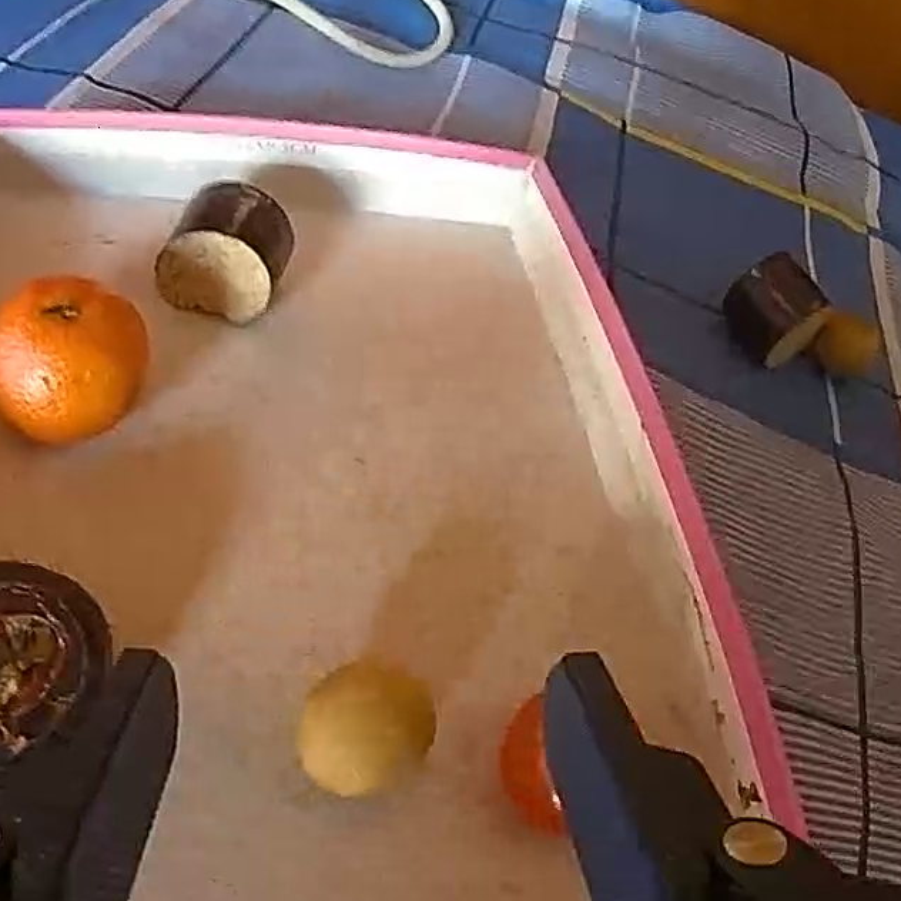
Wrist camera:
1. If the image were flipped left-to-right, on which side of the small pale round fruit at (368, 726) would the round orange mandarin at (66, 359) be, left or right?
Right.
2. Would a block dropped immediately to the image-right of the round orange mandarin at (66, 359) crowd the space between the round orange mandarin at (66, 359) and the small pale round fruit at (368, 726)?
Yes.
